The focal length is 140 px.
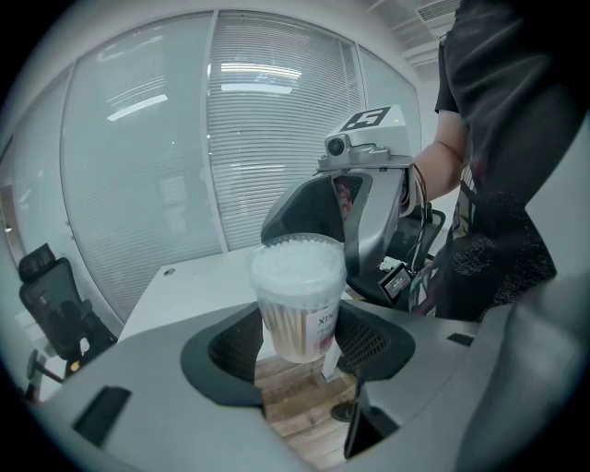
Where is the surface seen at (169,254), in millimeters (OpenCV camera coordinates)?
(-702, 109, 608)

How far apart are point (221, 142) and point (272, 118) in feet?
0.959

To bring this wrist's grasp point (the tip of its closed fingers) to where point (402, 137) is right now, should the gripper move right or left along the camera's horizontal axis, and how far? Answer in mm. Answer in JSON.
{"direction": "right", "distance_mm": 84}

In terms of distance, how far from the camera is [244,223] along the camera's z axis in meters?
0.744

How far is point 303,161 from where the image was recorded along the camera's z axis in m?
0.755

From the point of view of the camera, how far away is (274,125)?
0.622m

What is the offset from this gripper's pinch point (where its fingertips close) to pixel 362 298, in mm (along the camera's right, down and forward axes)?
(415, 349, 686)

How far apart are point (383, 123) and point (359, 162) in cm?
4.6

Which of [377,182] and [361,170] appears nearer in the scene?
[377,182]

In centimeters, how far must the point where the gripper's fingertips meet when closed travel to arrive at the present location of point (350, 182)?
11.4

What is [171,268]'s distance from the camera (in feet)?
1.906

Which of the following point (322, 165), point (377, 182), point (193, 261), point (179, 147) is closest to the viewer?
point (377, 182)

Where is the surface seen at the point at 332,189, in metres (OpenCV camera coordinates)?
(0.037, -0.048, 0.138)

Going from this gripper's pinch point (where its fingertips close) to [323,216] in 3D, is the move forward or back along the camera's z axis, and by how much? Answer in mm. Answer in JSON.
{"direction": "forward", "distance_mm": 32}

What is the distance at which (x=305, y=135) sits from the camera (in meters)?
0.703

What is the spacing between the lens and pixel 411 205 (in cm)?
11.3

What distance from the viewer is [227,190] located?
65.4 cm

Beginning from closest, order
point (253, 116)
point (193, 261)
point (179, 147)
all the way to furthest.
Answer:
point (179, 147)
point (253, 116)
point (193, 261)

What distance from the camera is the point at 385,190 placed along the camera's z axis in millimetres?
82

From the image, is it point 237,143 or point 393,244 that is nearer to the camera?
point 237,143

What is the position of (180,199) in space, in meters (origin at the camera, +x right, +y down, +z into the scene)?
(-0.572, -0.176, 0.559)

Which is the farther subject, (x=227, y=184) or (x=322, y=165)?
(x=227, y=184)

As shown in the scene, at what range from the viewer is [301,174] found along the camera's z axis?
777 millimetres

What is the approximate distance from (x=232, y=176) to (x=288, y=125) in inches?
16.15

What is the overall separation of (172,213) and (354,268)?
0.829m

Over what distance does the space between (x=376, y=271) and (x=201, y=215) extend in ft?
3.875
